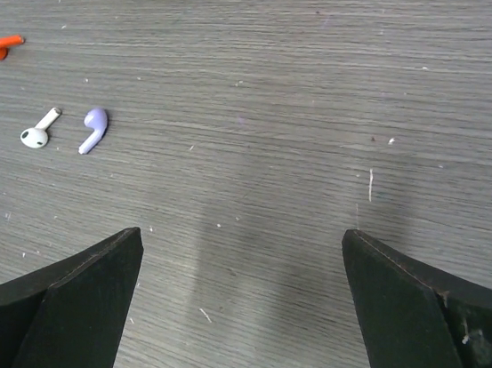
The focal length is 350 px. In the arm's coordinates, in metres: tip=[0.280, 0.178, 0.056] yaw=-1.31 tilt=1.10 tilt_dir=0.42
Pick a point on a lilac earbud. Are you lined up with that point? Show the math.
Lilac earbud: pixel (95, 120)
Where the gripper would land if it went straight down: (267, 243)
Gap right in the image ≈ -0.112 m
Gap up in the image ≈ 0.082 m
Image right, in the arm's axes = (cos(yaw), sin(yaw)) = (cos(-1.31), sin(-1.31)) = (0.258, -0.966)
Image up, in the arm's axes = (-sin(yaw), cos(yaw)) = (0.966, 0.258)
Move = gap right * image right + gap up * image up = -0.112 * (0.258, -0.966) + 0.082 * (0.966, 0.258) = (0.050, 0.129) m
Goal = tip + move = (0.280, 0.178) + (0.050, 0.129) = (0.330, 0.307) m
Distance to move = sqrt(0.050^2 + 0.129^2) = 0.138 m
Lined up (within 0.02 m)? 0.138 >= 0.02, so no
